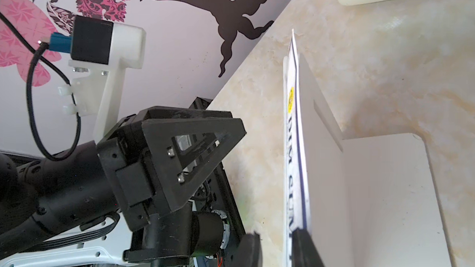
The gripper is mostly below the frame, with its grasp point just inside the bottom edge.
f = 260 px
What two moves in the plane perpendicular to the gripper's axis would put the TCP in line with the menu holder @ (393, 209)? Right by 13.5cm, then down by 14.7cm.
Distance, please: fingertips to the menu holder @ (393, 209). 24.9cm.
